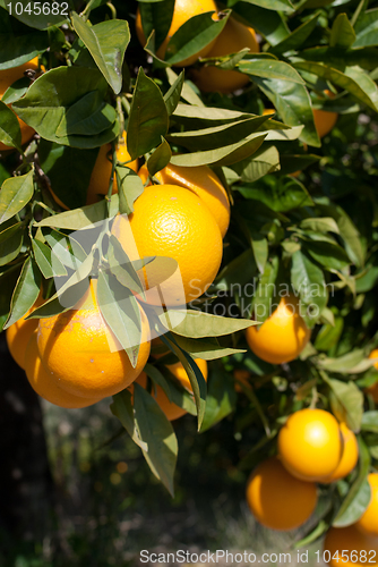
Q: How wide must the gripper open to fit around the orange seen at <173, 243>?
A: About 7.0 cm.
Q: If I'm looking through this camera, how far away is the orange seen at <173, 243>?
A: Around 33.4 cm.
